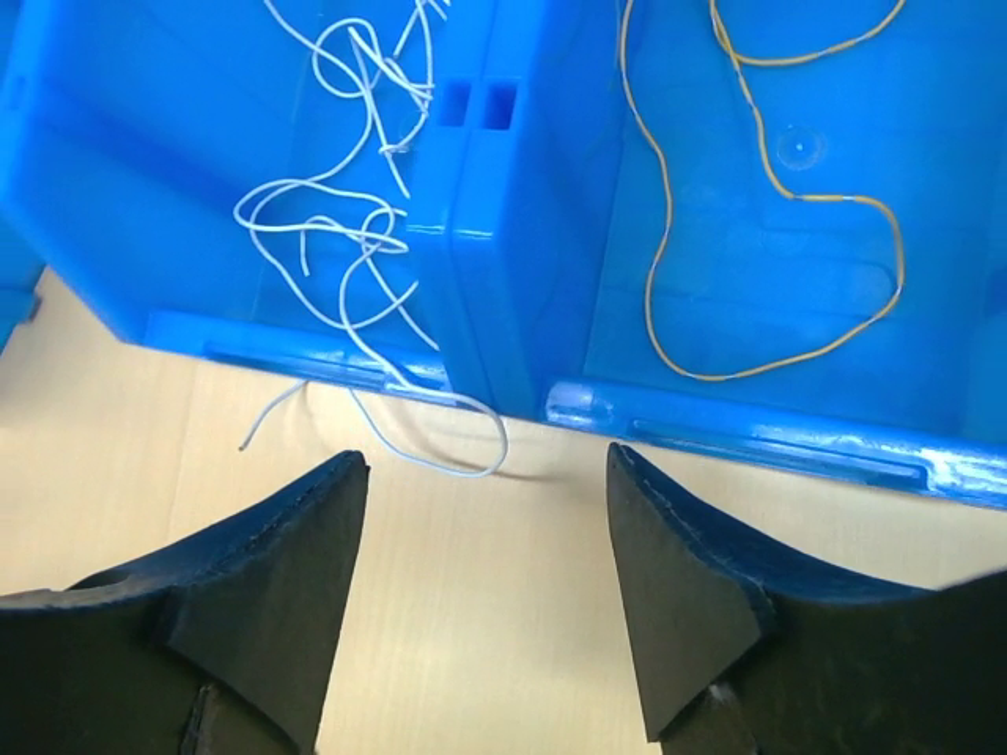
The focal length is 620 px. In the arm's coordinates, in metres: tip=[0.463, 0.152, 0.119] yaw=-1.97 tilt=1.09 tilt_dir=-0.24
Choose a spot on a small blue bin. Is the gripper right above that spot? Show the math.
Small blue bin: pixel (151, 109)
Where the gripper would land: (564, 474)
Offset right in the picture ≈ -0.125 m
Offset up in the picture ≈ 0.126 m
Picture right, in the arm's axes = (cos(yaw), sin(yaw)) = (cos(-1.97), sin(-1.97)) = (-0.389, -0.921)
Picture up, in the arm's axes = (-sin(yaw), cos(yaw)) = (0.921, -0.389)
Move = offset right · picture right + offset up · picture up = -0.125 · (-0.389, -0.921) + 0.126 · (0.921, -0.389) = (0.165, 0.066) m
Target = tip + move = (0.463, 0.152) + (0.165, 0.066) = (0.628, 0.218) m
Distance to move = √(0.165² + 0.066²) = 0.178 m
Lined up (within 0.02 m)? 0.178 ≥ 0.02, so no
